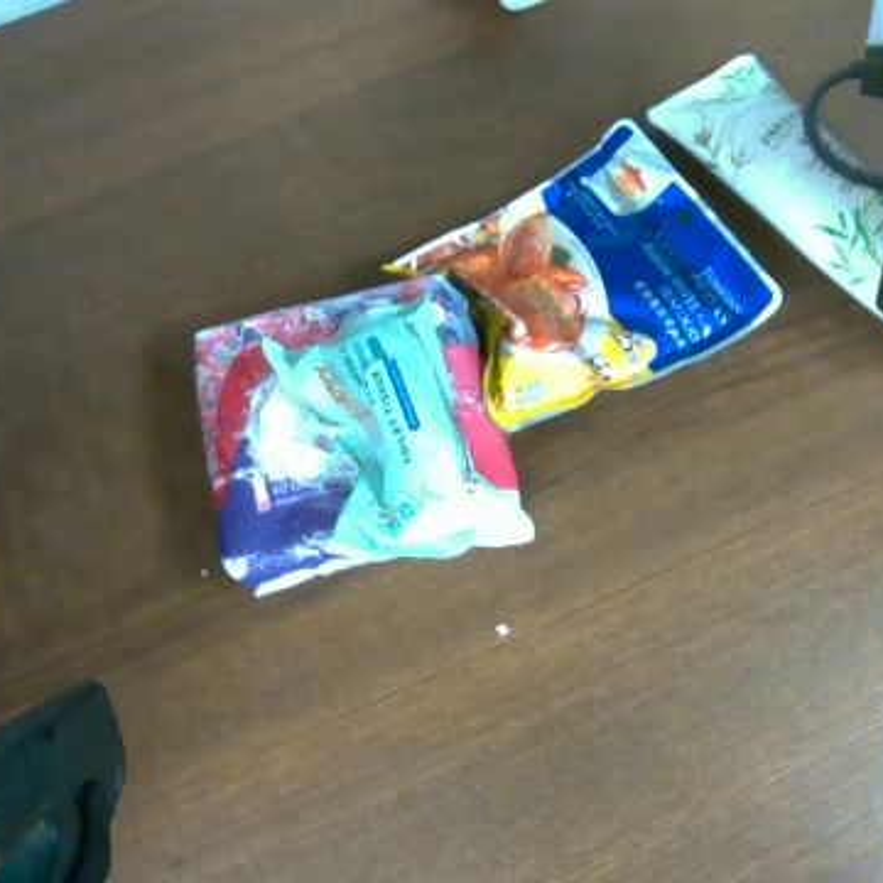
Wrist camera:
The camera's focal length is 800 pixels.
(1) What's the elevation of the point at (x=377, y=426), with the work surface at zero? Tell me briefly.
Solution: Its height is 9.1 cm.
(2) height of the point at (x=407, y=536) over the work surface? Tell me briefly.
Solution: It's 8.6 cm up.
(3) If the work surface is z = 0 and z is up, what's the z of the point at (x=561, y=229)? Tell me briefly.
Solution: It's 2.6 cm up.
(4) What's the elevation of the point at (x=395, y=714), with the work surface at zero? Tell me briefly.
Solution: It's 0.0 cm up.
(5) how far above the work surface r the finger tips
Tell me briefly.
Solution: The tips are 29.0 cm up.
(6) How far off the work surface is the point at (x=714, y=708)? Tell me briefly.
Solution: It's 0.0 cm up.
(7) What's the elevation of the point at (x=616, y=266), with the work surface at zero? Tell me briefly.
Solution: It's 3.1 cm up.
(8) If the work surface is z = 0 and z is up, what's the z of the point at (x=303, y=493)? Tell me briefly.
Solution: It's 5.8 cm up.
